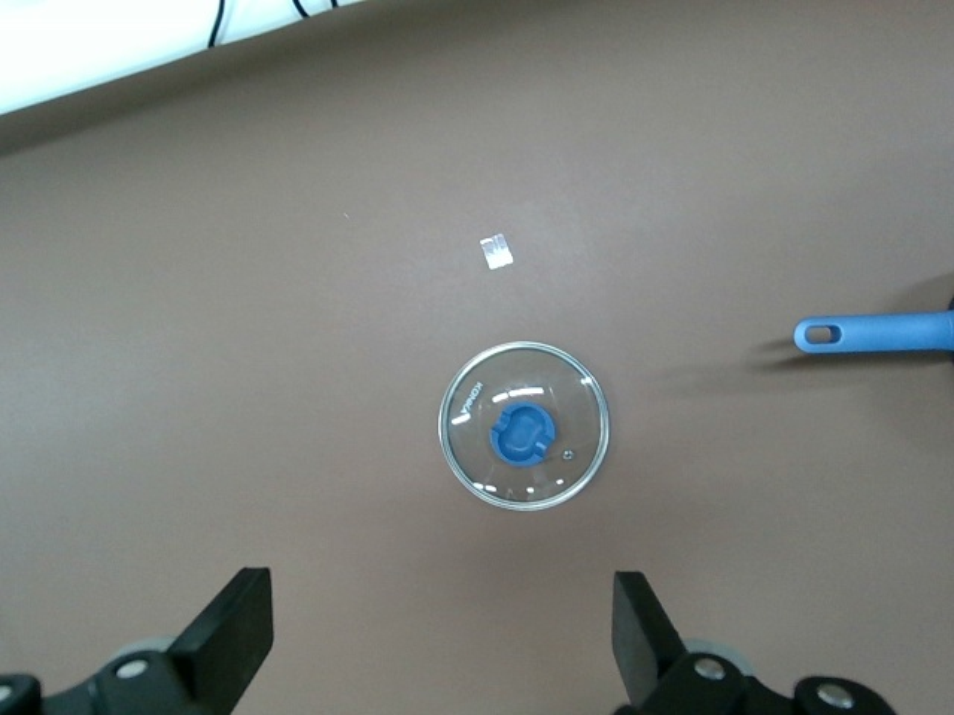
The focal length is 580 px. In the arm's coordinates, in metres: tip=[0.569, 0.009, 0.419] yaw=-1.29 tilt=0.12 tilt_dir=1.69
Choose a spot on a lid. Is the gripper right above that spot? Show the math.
Lid: at (523, 428)
Where the gripper would land: (520, 395)
Offset right in the picture ≈ 0.005 m
Offset up in the picture ≈ -0.027 m
Picture right, in the arm's axes = (cos(yaw), sin(yaw)) = (cos(-1.29), sin(-1.29)) = (0.277, -0.961)
Picture up, in the arm's axes = (-sin(yaw), cos(yaw)) = (0.961, 0.277)
Move = offset right * picture right + offset up * picture up = 0.005 * (0.277, -0.961) + (-0.027) * (0.961, 0.277) = (-0.025, -0.012) m
New position = tip + move = (0.569, 0.009) + (-0.025, -0.012) = (0.544, -0.003) m
Distance to move = sqrt((-0.025)^2 + (-0.012)^2) = 0.028 m
Lined up (within 0.02 m)? 0.028 >= 0.02, so no
